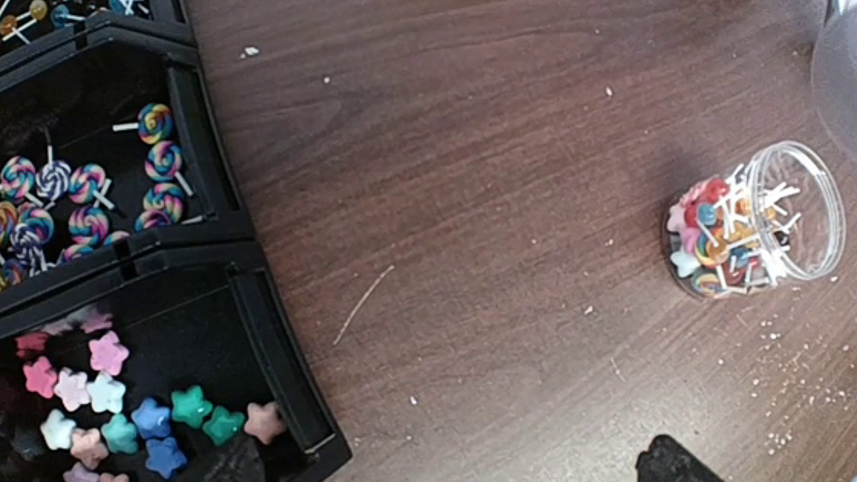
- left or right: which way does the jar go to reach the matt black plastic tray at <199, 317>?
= left
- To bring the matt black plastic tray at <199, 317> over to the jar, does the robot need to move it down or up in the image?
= up
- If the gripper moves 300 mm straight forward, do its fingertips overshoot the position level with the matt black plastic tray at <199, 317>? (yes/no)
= Yes.
